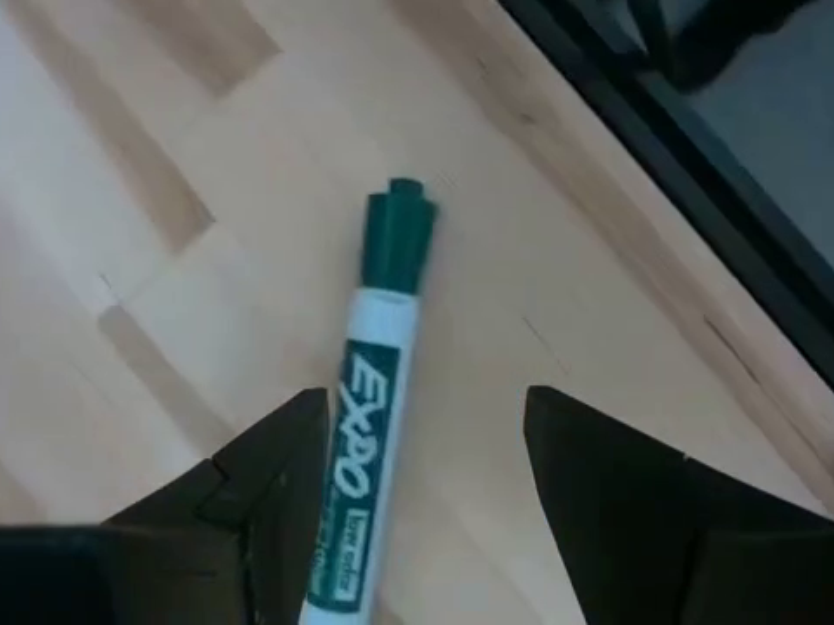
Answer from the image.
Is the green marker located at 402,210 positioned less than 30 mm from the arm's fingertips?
no
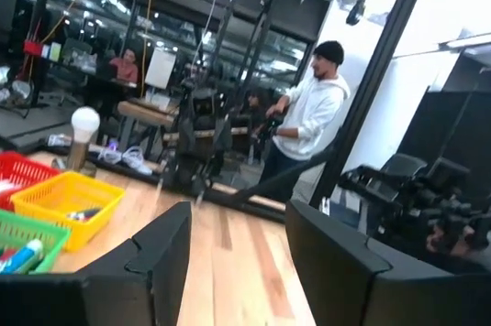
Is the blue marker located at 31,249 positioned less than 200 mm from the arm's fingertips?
no
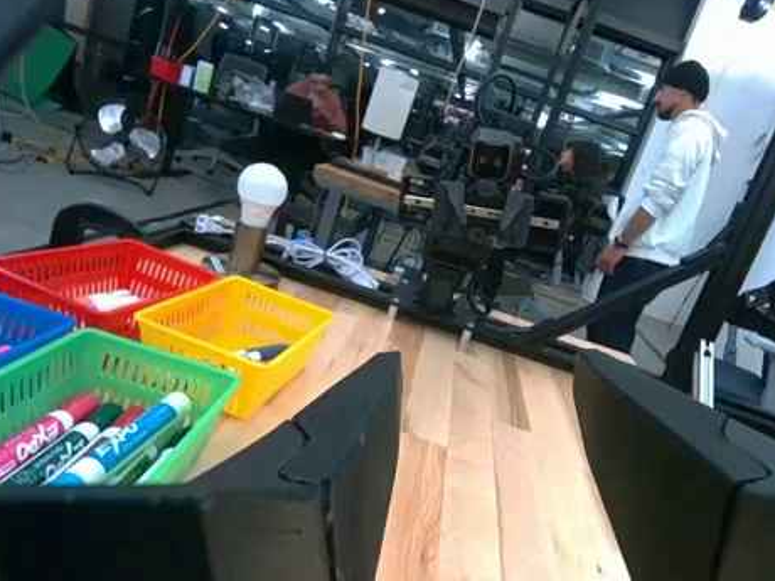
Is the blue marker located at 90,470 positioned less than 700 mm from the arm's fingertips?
yes
